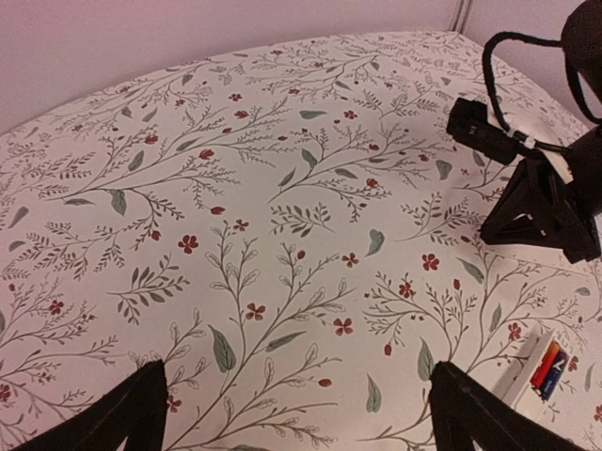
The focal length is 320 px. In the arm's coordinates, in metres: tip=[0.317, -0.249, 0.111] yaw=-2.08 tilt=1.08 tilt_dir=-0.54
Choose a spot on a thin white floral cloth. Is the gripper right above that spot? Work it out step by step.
Thin white floral cloth: pixel (256, 218)
Where the gripper would land: (289, 404)
Offset right in the picture: about -0.029 m
Offset up in the picture: about 0.145 m
Picture right, in the arm's axes = (cos(yaw), sin(yaw)) = (cos(-2.08), sin(-2.08)) = (-0.487, -0.873)
Picture up, in the arm's axes = (-sin(yaw), cos(yaw)) = (0.873, -0.487)
Move = offset right * picture right + offset up * picture up = -0.029 * (-0.487, -0.873) + 0.145 * (0.873, -0.487) = (0.141, -0.045) m
Goal = tip + move = (0.317, -0.249) + (0.141, -0.045) = (0.458, -0.294) m
Length of the move = sqrt(0.141^2 + (-0.045)^2) = 0.148 m
Lined up (within 0.02 m)? 0.148 >= 0.02, so no
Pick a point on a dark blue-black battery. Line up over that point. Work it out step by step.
Dark blue-black battery: pixel (552, 378)
Where the gripper would land: (289, 404)
Offset right in the picture: about 0.192 m
Offset up in the picture: about -0.008 m (measured parallel to the ground, though from here the point appears above the landing spot)
Picture right, in the arm's axes = (cos(yaw), sin(yaw)) = (cos(-2.08), sin(-2.08)) = (-0.487, -0.873)
Picture up, in the arm's axes = (-sin(yaw), cos(yaw)) = (0.873, -0.487)
Move = offset right * picture right + offset up * picture up = 0.192 * (-0.487, -0.873) + (-0.008) * (0.873, -0.487) = (-0.100, -0.164) m
Goal = tip + move = (0.317, -0.249) + (-0.100, -0.164) = (0.217, -0.413) m
Length of the move = sqrt((-0.100)^2 + (-0.164)^2) = 0.192 m
Lined up to begin with (within 0.02 m)? 0.192 >= 0.02, so no
